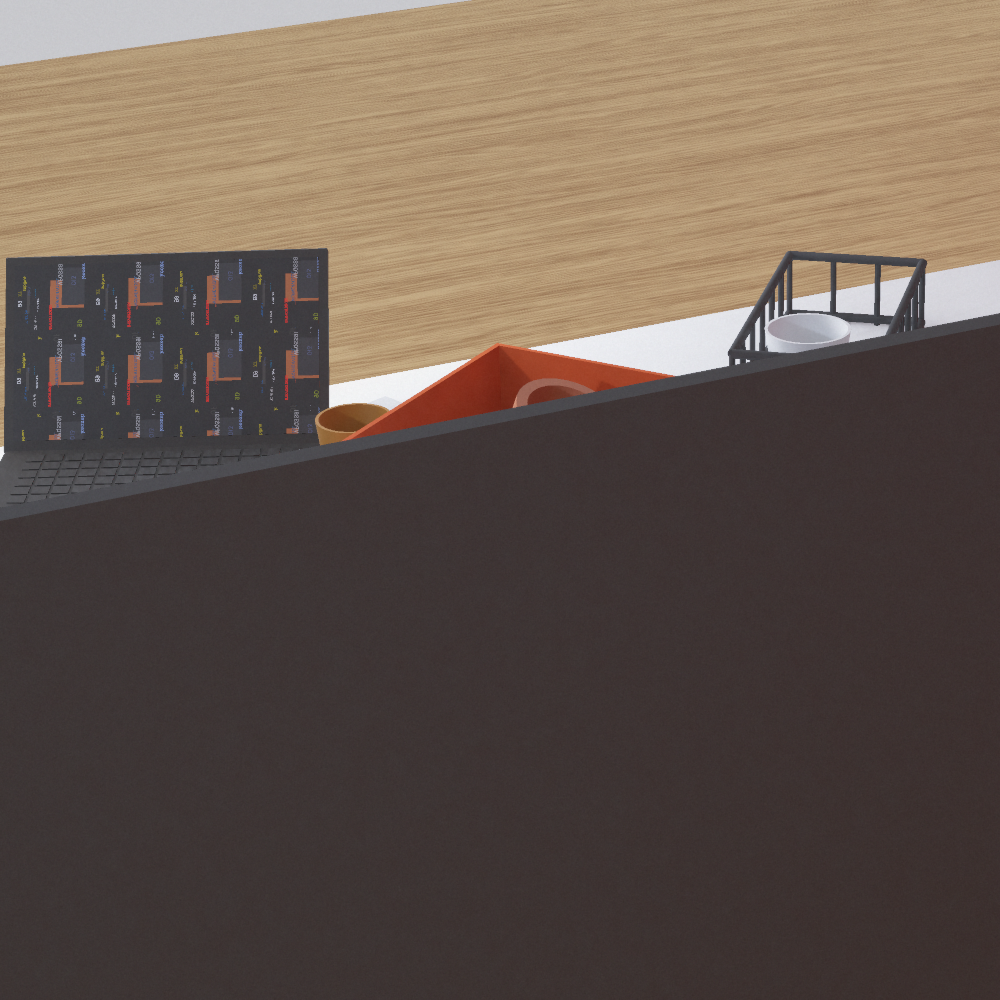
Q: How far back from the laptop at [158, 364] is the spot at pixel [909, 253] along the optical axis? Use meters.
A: 2.57m.
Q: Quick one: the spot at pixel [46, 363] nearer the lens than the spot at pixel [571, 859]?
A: No.
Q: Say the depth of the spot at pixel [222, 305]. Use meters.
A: 2.60m.
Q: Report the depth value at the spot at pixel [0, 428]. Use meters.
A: 4.55m.
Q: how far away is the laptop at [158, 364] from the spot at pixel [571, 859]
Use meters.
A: 0.84m.
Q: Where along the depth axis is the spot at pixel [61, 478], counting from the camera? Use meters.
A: 2.52m.
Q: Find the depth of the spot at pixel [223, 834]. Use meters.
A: 1.83m.
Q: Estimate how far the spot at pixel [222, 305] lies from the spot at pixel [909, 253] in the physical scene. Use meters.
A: 2.79m.
